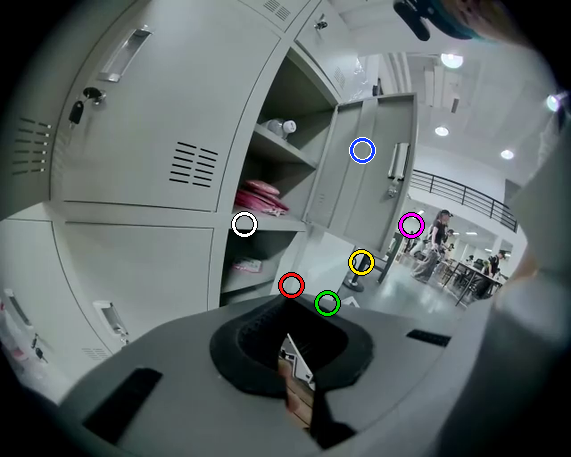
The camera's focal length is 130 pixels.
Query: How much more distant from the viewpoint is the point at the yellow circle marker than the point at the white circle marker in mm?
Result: 1257 mm
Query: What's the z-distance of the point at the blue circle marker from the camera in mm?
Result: 292 mm
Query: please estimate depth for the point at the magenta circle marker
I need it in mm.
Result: 4013 mm
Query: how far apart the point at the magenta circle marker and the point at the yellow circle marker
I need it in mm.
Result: 4565 mm
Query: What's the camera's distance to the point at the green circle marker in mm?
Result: 87 mm
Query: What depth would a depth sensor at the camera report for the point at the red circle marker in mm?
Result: 482 mm
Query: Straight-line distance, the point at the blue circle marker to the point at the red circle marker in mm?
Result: 492 mm
